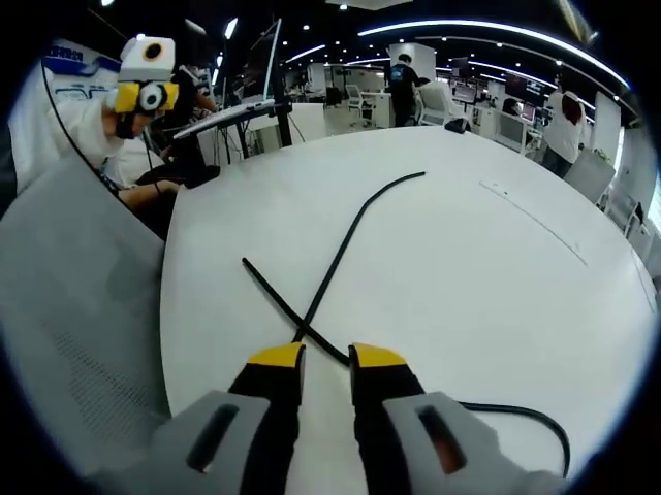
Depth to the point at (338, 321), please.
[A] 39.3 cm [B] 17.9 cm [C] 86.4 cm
B
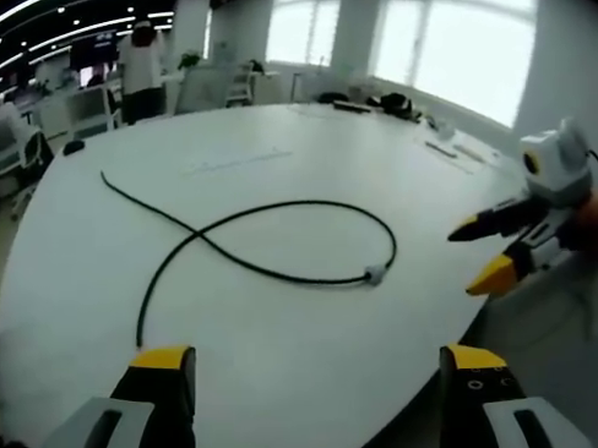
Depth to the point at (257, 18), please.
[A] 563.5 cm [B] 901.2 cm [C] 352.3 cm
C
